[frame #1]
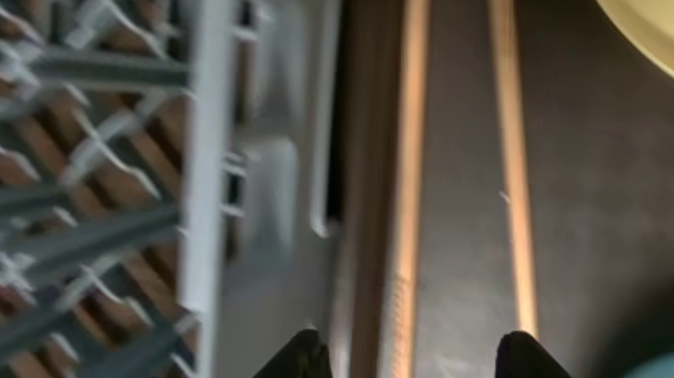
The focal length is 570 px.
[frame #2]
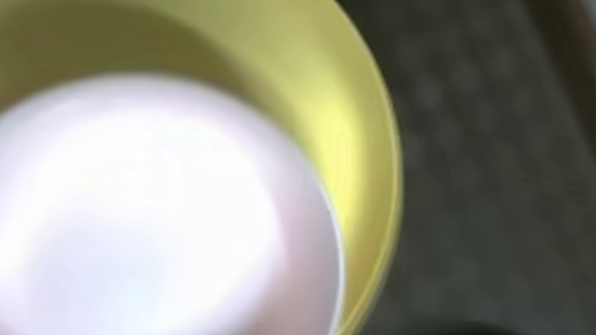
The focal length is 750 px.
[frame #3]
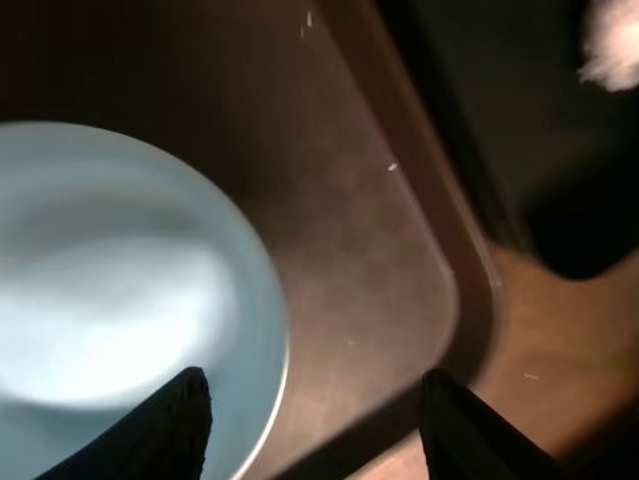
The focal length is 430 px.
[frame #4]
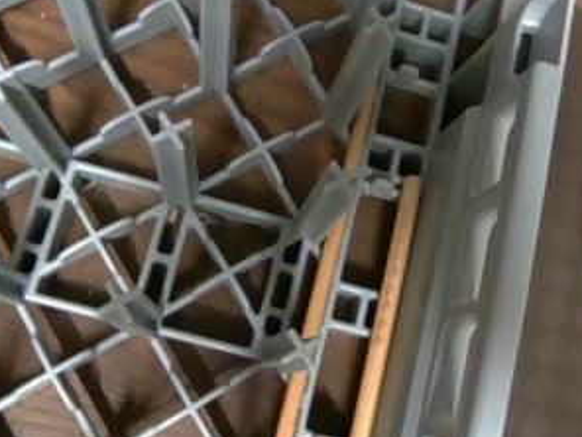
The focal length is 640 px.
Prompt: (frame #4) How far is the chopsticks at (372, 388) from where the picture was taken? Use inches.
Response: 9.7

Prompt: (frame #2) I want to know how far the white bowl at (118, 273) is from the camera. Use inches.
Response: 10.6

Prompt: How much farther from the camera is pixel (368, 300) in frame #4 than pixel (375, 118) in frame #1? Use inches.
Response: 2.0

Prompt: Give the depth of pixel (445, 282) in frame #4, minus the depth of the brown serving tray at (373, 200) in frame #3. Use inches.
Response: 2.1

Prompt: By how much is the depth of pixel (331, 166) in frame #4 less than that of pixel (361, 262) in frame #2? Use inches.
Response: 3.2

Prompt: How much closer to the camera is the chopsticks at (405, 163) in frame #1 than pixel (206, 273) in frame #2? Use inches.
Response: 2.3

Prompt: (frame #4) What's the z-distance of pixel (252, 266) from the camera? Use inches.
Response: 10.1

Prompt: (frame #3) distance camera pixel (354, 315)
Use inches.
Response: 6.8

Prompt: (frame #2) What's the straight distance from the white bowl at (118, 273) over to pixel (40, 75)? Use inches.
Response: 2.8

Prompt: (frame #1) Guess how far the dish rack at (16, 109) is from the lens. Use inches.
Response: 9.7

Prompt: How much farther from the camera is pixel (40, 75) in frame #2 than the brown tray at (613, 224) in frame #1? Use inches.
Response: 2.9

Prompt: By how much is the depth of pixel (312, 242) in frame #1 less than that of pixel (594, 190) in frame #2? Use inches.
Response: 4.2

